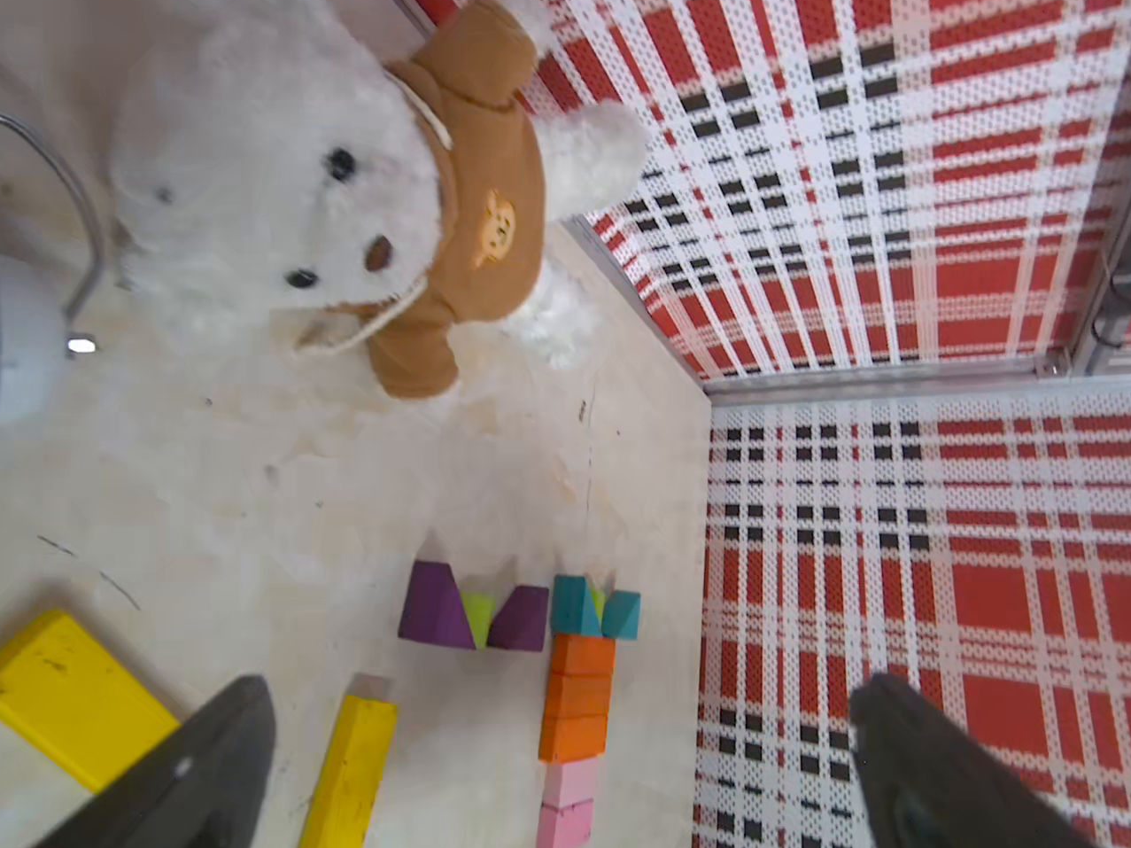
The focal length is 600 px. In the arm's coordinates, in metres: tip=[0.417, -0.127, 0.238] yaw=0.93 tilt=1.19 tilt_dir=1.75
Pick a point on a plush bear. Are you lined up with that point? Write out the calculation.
Plush bear: pixel (319, 182)
Where the gripper would land if lowered straight down: (9, 627)
Offset right in the image: about 0.032 m
Offset up in the image: about 0.146 m
Image right, in the arm's axes = (cos(yaw), sin(yaw)) = (cos(0.93), sin(0.93)) = (0.598, 0.802)
Image up, in the arm's axes = (-sin(yaw), cos(yaw)) = (-0.802, 0.598)
Move = offset right * image right + offset up * image up = 0.032 * (0.598, 0.802) + 0.146 * (-0.802, 0.598) = (-0.098, 0.113) m
Goal = tip + move = (0.417, -0.127) + (-0.098, 0.113) = (0.319, -0.014) m
Distance to move = sqrt((-0.098)^2 + 0.113^2) = 0.150 m
Lined up (within 0.02 m)? 0.150 >= 0.02, so no
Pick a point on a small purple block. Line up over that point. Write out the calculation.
Small purple block: pixel (520, 622)
Where the gripper would land if lowered straight down: (9, 627)
Offset right in the image: about 0.285 m
Offset up in the image: about -0.023 m
Image right, in the arm's axes = (cos(yaw), sin(yaw)) = (cos(0.93), sin(0.93)) = (0.598, 0.802)
Image up, in the arm's axes = (-sin(yaw), cos(yaw)) = (-0.802, 0.598)
Move = offset right * image right + offset up * image up = 0.285 * (0.598, 0.802) + (-0.023) * (-0.802, 0.598) = (0.189, 0.215) m
Goal = tip + move = (0.417, -0.127) + (0.189, 0.215) = (0.606, 0.088) m
Distance to move = sqrt(0.189^2 + 0.215^2) = 0.286 m
Already lined up (within 0.02 m)? 0.286 >= 0.02, so no
